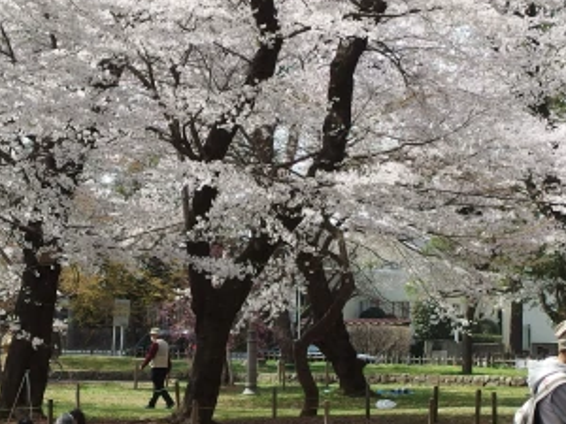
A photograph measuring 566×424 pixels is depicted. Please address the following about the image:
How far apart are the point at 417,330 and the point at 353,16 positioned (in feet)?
126

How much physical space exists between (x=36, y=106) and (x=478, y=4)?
7.14 metres

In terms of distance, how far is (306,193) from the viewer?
77.5ft

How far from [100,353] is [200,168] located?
42.1 m

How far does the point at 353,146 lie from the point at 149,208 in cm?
351

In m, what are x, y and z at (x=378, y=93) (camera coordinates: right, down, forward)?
(1.61, -2.01, 27.13)

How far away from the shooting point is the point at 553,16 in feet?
119

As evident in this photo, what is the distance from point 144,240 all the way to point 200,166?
387 cm

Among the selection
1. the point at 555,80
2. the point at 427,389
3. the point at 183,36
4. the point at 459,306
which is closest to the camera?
the point at 183,36

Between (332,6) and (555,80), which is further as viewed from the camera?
(555,80)

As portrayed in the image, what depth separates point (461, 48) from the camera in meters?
25.0

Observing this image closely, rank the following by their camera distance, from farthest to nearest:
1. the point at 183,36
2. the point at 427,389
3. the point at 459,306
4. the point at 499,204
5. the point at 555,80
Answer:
the point at 459,306
the point at 427,389
the point at 555,80
the point at 499,204
the point at 183,36

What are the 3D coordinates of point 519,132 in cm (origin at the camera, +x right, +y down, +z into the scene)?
(399, -134, 2711)

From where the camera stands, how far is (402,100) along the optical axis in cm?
2634

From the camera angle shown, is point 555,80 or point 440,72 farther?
point 555,80

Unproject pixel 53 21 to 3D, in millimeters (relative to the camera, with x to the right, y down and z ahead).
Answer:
(-2804, -2331, 19509)

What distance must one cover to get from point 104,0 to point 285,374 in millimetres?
26947

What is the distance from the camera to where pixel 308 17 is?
23331mm

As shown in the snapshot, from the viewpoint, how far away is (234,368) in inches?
1998

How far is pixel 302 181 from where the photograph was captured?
23733mm

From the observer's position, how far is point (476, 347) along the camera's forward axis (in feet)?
211

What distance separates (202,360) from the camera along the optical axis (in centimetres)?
2490

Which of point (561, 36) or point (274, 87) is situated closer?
point (274, 87)
